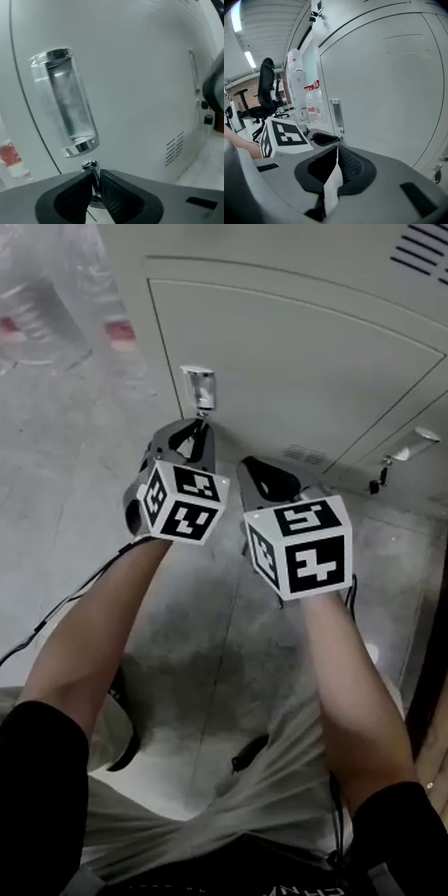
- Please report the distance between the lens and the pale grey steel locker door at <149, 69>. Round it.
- 14 centimetres.
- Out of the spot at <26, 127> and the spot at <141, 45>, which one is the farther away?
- The spot at <141, 45>.
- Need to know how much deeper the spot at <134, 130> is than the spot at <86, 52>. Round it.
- 3 centimetres.
